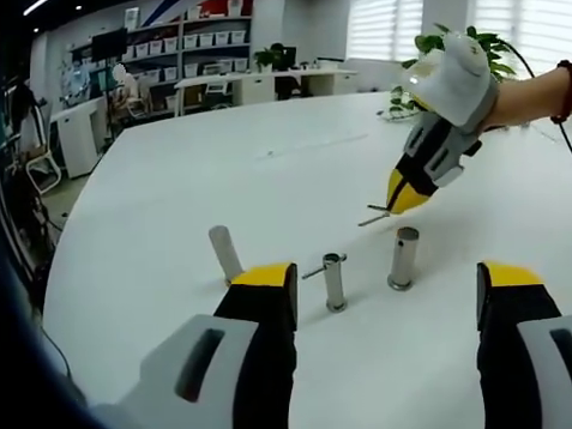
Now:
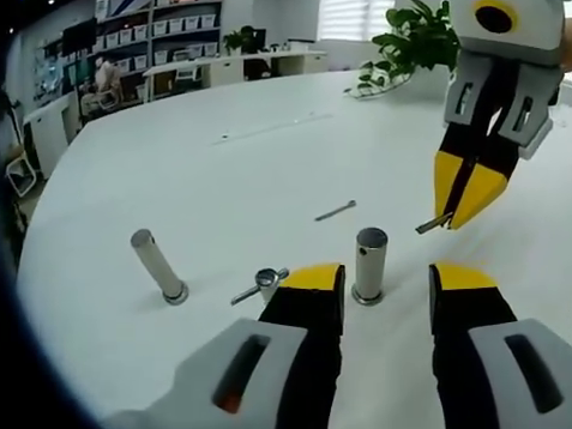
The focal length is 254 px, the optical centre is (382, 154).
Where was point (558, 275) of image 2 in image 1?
[559, 275]
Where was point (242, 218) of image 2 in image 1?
[295, 222]
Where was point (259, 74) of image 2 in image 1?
[290, 91]
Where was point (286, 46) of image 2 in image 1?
[315, 64]
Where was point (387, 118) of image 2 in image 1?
hidden
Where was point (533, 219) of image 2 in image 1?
[541, 229]
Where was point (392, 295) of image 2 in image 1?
[420, 283]
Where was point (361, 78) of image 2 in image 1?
[392, 101]
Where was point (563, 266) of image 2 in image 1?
[564, 268]
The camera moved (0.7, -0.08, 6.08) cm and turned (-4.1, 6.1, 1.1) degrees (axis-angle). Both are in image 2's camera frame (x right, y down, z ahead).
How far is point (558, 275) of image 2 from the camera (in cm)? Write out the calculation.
Same point in image 1: (559, 275)
Lens distortion: too large to triangulate
Depth: about 19.1 cm
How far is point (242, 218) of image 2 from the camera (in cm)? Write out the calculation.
Same point in image 1: (295, 222)
Lens distortion: too large to triangulate
Depth: about 23.4 cm
